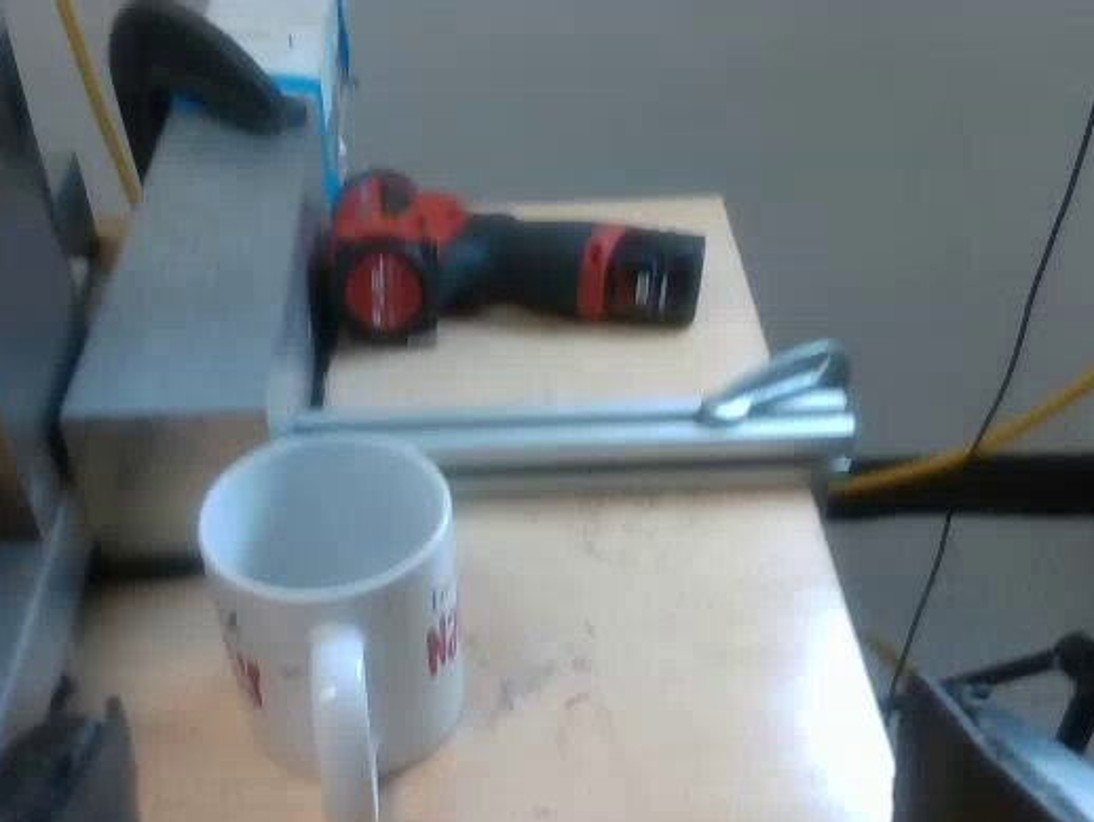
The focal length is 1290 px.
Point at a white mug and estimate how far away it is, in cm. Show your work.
Pixel: (324, 529)
Endpoints: (227, 642), (457, 626)
Size in pixels = √((457 − 227)² + (642 − 626)²) = 231 px
Physical size ≈ 7.5 cm
Distance from the camera = focal length × physical size / size in pixels = 1290 × 7.5 / 231 = 41.9 cm
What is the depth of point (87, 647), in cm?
50.2
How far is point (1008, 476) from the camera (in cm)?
155.2
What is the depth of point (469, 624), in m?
0.505
